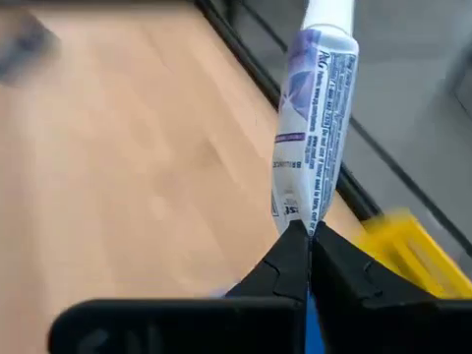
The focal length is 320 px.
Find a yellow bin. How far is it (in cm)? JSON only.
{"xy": [395, 241], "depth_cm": 31.2}
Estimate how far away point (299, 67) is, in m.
0.105
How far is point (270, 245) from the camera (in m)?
0.319
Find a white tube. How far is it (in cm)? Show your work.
Location: (317, 92)
Edges: (279, 110), (347, 121)
Apparent size = sqrt((347 - 279)^2 + (121 - 110)^2) = 69 px
Real size ≈ 2.3 cm
Distance = focal length * real size / apparent size = 320 * 2.3 / 69 = 10.7 cm
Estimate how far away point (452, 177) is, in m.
1.792
